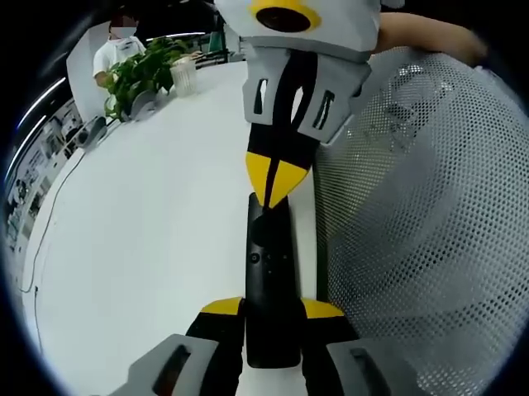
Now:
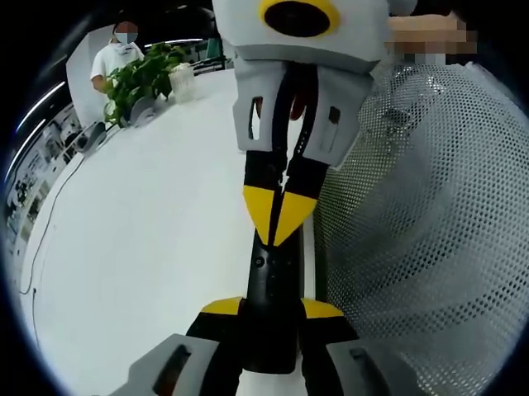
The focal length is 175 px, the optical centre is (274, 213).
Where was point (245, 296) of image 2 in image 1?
[244, 296]
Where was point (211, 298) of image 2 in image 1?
[211, 298]
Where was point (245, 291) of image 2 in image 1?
[244, 291]
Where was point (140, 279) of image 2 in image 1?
[139, 277]
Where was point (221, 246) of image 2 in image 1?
[220, 244]
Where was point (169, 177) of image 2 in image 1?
[169, 173]
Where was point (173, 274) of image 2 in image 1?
[173, 273]
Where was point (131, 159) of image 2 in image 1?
[131, 154]
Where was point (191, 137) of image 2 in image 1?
[192, 131]
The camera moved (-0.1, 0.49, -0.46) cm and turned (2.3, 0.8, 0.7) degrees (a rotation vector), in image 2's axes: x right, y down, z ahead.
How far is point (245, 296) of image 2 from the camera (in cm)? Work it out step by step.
In image 1: (244, 296)
Lens distortion: too large to triangulate
Estimated depth: about 12.7 cm
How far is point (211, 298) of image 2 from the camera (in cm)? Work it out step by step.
In image 1: (211, 298)
Lens distortion: too large to triangulate
Estimated depth: about 12.5 cm
